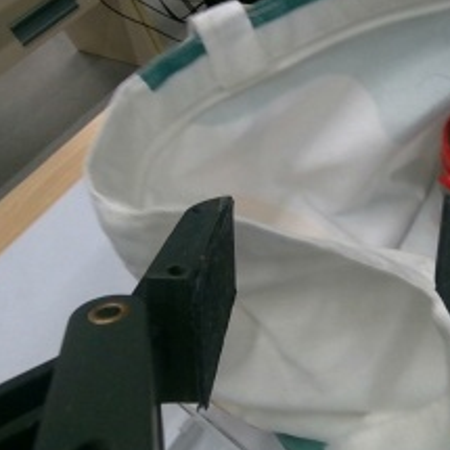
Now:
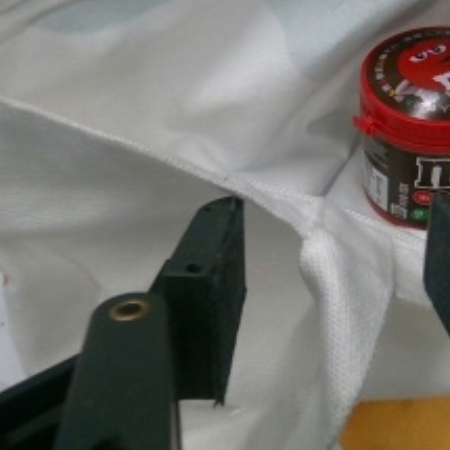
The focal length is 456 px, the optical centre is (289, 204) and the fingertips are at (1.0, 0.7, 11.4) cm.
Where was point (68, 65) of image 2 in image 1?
[213, 148]
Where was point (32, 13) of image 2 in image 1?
[193, 115]
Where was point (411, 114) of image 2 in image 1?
out of view
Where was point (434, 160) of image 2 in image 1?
out of view
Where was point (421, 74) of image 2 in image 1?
out of view
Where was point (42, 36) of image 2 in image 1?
[199, 130]
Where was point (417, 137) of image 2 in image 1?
out of view
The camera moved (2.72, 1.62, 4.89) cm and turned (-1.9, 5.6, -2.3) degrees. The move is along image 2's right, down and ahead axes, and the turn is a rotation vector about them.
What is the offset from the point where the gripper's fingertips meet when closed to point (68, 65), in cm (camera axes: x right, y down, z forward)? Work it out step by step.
Same point in image 1: (213, 148)
Lens distortion: small
With the camera's turn undone = (213, 148) rotated by (1.9, -5.6, 2.3) degrees = (169, 127)
Shift in x = 169 - 68 = 101 px
Pixels from centre = 169 - 289 = -120 px
Depth = (focal length * move right - pixels from centre * move ahead) / shift = (456 * 2.72 - (-120) * 4.89) / 101 = (1240.32 - (-586.8)) / 101 = 1827.12 / 101 = 18.1 cm
Right of the camera ≈ -8.9 cm
Down from the camera ≈ -5.6 cm
From the fingertips = (right, down, depth) - fingertips = (-8.9, -5.6, 18.1) - (1.0, 0.7, 11.4) = (-9.9, -6.3, 6.7) cm
Is that point where the fingertips would close? no
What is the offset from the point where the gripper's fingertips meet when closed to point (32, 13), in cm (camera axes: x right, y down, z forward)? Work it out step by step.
Same point in image 1: (193, 115)
Lens distortion: small
With the camera's turn undone = (193, 115) rotated by (1.9, -5.6, 2.3) degrees = (149, 92)
Shift in x = 149 - 32 = 117 px
Pixels from centre = 149 - 289 = -140 px
Depth = (focal length * move right - pixels from centre * move ahead) / shift = (456 * 2.72 - (-140) * 4.89) / 117 = (1240.32 - (-684.6)) / 117 = 1924.92 / 117 = 16.5 cm
Right of the camera ≈ -9.5 cm
Down from the camera ≈ -7.0 cm
From the fingertips = (right, down, depth) - fingertips = (-9.5, -7.0, 16.5) - (1.0, 0.7, 11.4) = (-10.5, -7.7, 5.1) cm
Is that point where the fingertips would close? no
